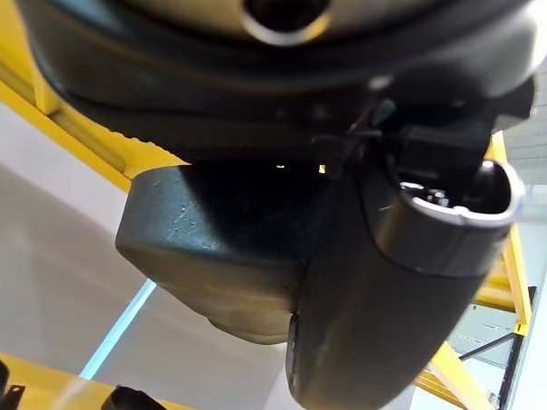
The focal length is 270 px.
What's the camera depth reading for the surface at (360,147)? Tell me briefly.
It's about 6.1 centimeters away.

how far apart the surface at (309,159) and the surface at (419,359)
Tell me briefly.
About 6.2 centimeters apart.

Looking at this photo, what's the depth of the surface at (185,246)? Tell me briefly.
Roughly 8.6 centimeters.

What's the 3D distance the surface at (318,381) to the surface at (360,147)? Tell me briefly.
7.6 centimeters or so.

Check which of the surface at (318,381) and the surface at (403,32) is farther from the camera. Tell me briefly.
Farther: the surface at (318,381)

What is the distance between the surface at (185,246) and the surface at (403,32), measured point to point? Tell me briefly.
The distance is about 7.5 centimeters.

